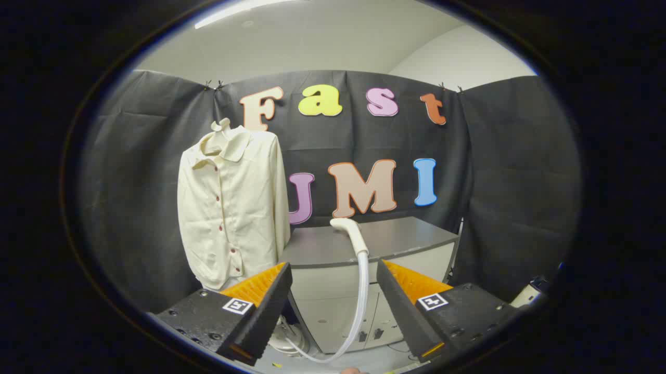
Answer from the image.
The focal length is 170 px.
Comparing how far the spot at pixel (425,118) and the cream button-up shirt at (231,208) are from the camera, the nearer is the cream button-up shirt at (231,208).
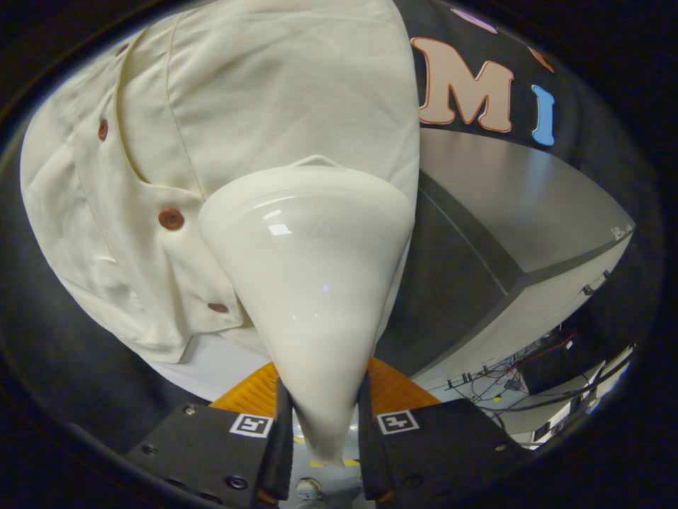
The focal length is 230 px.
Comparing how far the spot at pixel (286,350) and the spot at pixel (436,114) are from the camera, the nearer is the spot at pixel (286,350).
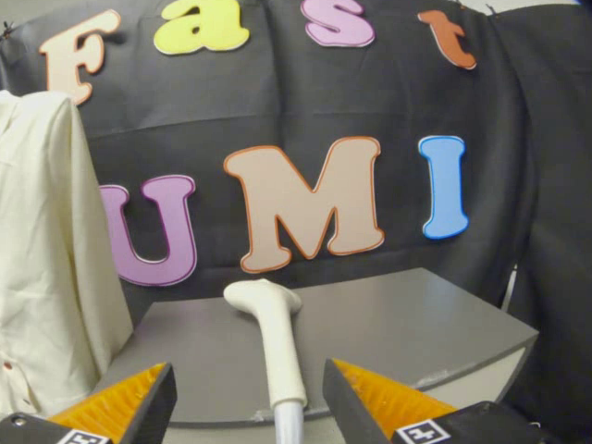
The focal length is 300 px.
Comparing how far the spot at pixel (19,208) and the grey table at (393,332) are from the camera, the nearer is the spot at pixel (19,208).
